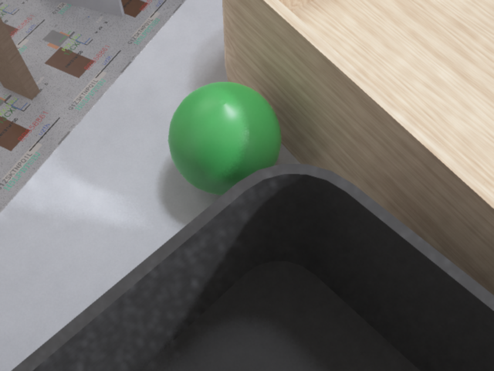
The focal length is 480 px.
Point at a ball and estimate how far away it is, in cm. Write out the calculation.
Position in the image: (223, 136)
Opposite edges: (174, 162), (271, 106)
Span in the image = sqrt((271 - 174)**2 + (162 - 106)**2) = 112 px
Actual span ~ 5.4 cm
Distance = focal length * actual span / span in the image = 480 * 5.4 / 112 = 23.1 cm
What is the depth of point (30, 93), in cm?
138.4
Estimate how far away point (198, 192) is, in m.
0.26
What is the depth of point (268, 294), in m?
0.23
